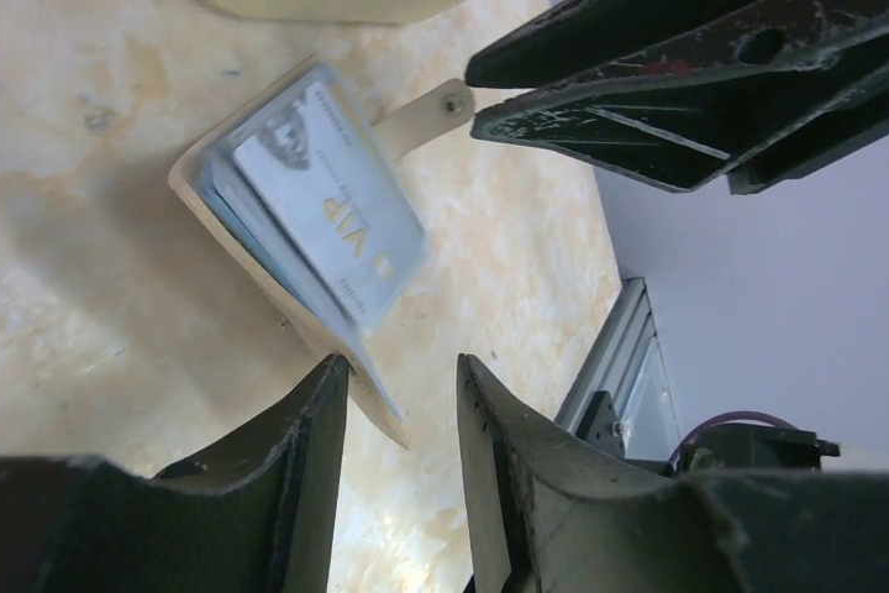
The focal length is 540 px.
Where is the beige card holder near [440, 111] left-right relative to the gripper fingers, and how far?

Right by 19 mm

